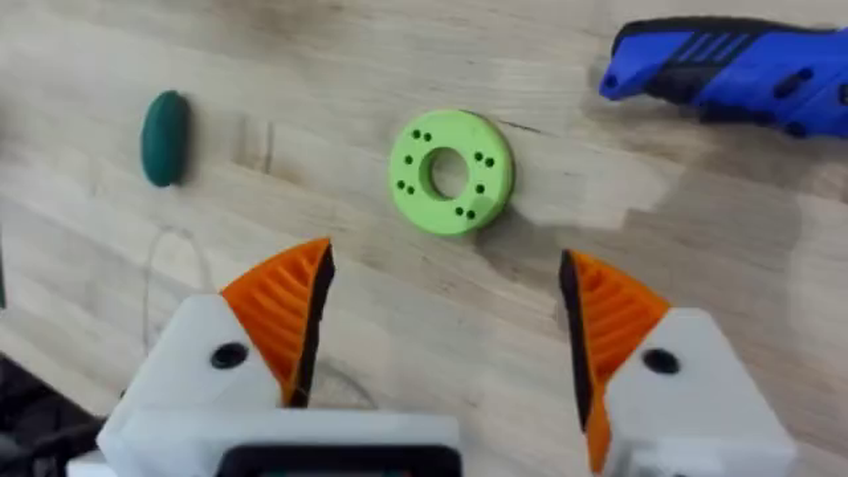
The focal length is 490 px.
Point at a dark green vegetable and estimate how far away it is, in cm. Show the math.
Location: (168, 114)
Edge pixels: (161, 186), (168, 92)
Apparent size = √((168 - 161)² + (186 - 92)²) = 94 px
Real size ≈ 8.6 cm
Distance = focal length · real size / apparent size = 490 · 8.6 / 94 = 44.8 cm
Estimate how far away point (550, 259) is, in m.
0.332
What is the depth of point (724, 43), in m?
0.247
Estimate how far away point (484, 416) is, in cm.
36.9
